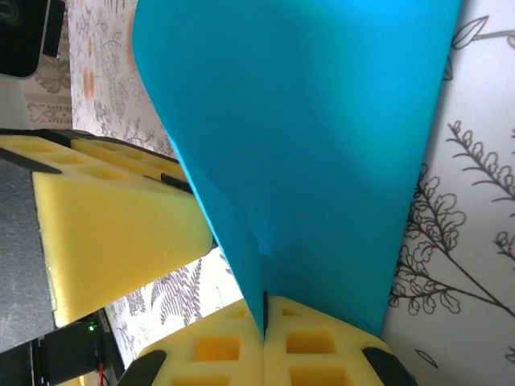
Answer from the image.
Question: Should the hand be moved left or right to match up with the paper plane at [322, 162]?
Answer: It's right for the paper plane at [322, 162].

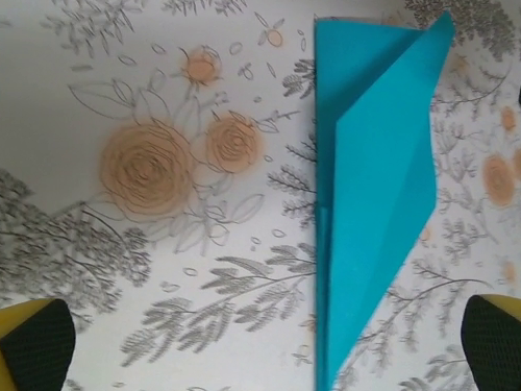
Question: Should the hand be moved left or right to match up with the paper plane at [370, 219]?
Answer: It's right for the paper plane at [370, 219].

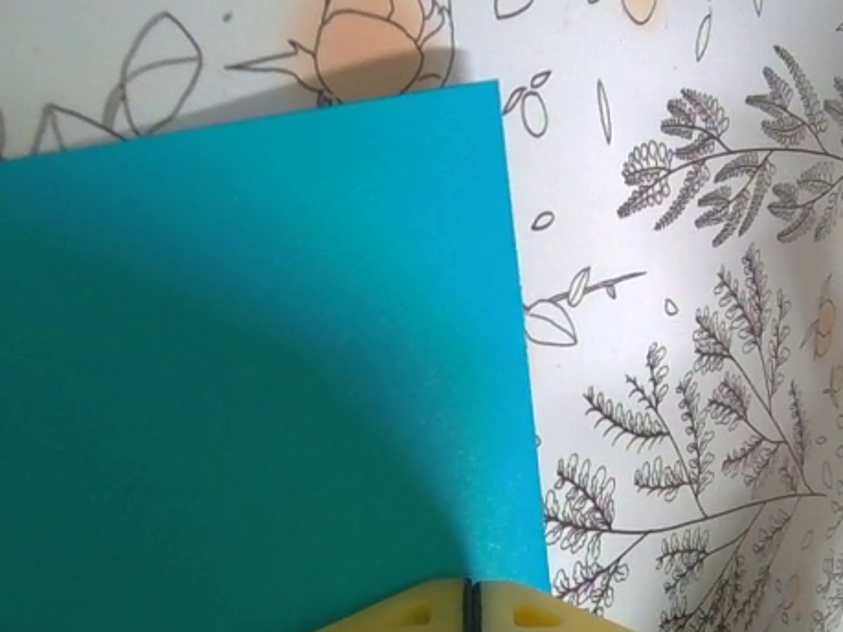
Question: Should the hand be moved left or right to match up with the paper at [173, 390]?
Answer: It's left for the paper at [173, 390].

